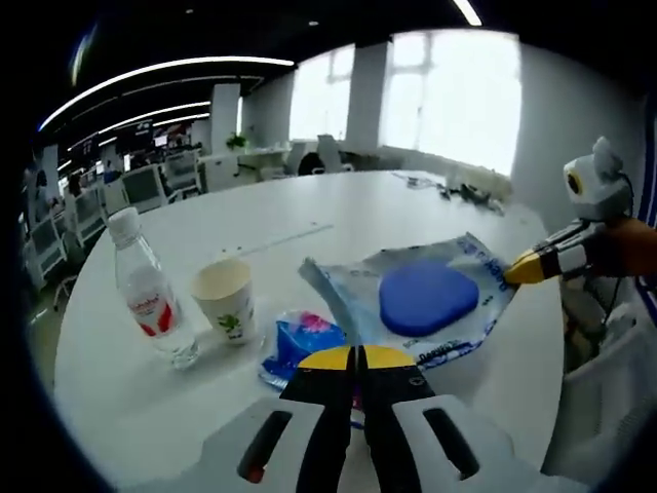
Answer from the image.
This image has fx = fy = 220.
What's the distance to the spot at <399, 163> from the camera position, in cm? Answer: 255.6
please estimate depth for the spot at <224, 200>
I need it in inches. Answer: 26.6
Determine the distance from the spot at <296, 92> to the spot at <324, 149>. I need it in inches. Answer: 114.7
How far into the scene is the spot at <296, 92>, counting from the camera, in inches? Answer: 136.6
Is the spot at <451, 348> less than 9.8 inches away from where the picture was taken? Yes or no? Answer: yes
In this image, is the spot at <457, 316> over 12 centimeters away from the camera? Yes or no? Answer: yes
